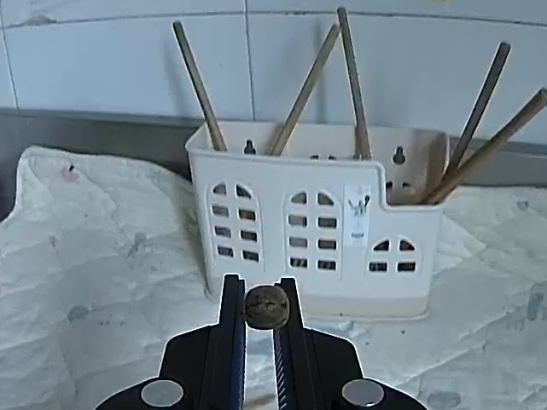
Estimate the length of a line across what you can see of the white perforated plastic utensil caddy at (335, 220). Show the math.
Physical size ≈ 18.5 cm
Endpoints: (198, 213), (439, 226)
Size in the image = √((439 - 198)² + (226 - 213)²) = 241 px
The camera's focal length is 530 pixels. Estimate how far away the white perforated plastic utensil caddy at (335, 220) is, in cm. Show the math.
Distance = focal length · physical size / size in the image = 530 · 18.5 / 241 = 40.7 cm
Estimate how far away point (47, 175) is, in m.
0.597
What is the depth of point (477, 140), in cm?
44.4
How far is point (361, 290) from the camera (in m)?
0.398
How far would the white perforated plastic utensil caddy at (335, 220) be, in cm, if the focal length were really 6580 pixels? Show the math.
Distance = focal length · physical size / size in the image = 6580 · 18.5 / 241 = 505.1 cm
